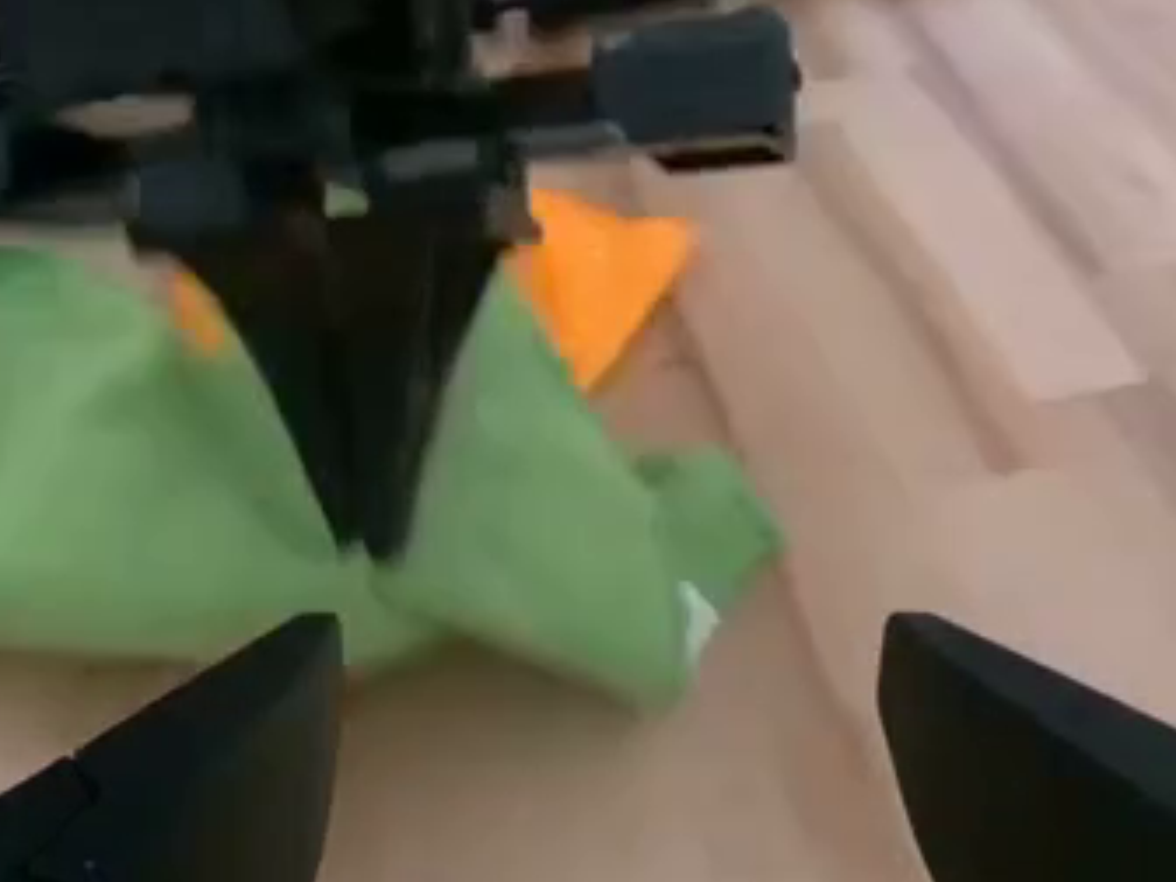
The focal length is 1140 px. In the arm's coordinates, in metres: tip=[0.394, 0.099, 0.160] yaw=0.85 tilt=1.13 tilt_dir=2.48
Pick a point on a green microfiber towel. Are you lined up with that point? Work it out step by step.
Green microfiber towel: at (54, 505)
Going straight down, the gripper lands: below the picture
Offset right in the picture ~ -0.150 m
Offset up in the picture ~ 0.136 m
Picture right, in the arm's axes = (cos(yaw), sin(yaw)) = (cos(0.85), sin(0.85)) = (0.660, 0.751)
Picture up, in the arm's axes = (-sin(yaw), cos(yaw)) = (-0.751, 0.660)
Move = offset right * picture right + offset up * picture up = -0.150 * (0.660, 0.751) + 0.136 * (-0.751, 0.660) = (-0.201, -0.023) m
Target = tip + move = (0.394, 0.099) + (-0.201, -0.023) = (0.193, 0.076) m
Length of the move = sqrt((-0.201)**2 + (-0.023)**2) = 0.202 m
Lined up (within 0.02 m)? 0.202 >= 0.02, so no
